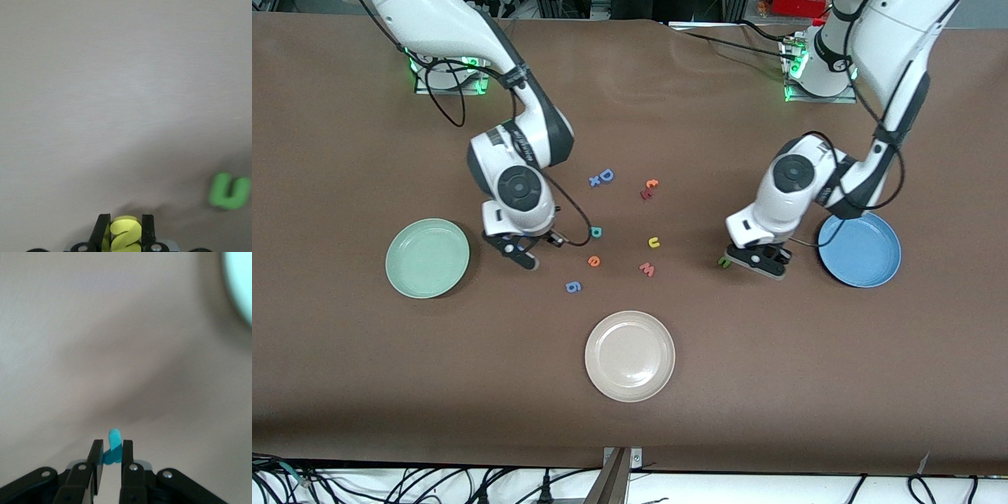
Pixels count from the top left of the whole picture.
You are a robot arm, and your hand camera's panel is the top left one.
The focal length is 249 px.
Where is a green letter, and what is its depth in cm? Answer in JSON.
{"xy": [230, 203], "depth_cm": 17.3}
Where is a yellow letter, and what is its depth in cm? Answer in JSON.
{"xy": [125, 238], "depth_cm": 14.3}
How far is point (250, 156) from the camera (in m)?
0.178
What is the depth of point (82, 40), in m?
0.188
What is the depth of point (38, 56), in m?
0.191
